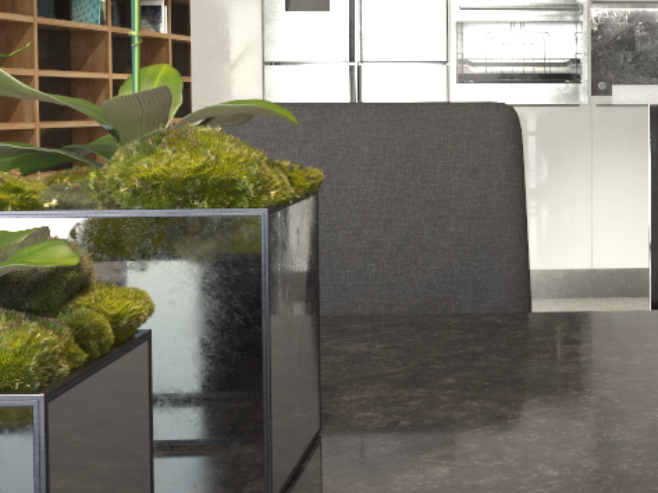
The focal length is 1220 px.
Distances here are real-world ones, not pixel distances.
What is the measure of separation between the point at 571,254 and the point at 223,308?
540 cm

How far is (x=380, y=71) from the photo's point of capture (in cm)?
593

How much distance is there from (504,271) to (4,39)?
22.9ft

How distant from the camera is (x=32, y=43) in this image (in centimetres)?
791

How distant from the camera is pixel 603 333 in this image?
1.05m

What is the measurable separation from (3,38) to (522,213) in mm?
6981

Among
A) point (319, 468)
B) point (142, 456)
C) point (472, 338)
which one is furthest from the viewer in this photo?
point (472, 338)

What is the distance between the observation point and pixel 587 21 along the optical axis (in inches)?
227

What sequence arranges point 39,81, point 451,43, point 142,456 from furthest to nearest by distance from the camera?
point 39,81 > point 451,43 > point 142,456

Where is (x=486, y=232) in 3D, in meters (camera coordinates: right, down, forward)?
(0.18, -0.01, 1.43)

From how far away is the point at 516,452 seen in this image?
71 cm

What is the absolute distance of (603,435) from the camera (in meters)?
0.74

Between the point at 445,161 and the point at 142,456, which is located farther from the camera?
the point at 445,161

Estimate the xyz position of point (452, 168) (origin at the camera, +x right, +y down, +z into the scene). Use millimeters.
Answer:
(142, -90, 1440)

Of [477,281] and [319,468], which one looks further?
[477,281]

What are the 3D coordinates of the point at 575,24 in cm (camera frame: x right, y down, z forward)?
(116, -107, 578)

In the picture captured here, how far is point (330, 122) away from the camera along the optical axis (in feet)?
4.84

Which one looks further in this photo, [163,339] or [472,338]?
[472,338]

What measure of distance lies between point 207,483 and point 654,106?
6.56 ft

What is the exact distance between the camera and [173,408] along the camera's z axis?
2.09 feet

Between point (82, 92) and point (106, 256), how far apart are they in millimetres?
8440

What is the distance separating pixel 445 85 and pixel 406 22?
352mm

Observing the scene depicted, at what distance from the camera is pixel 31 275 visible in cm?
47
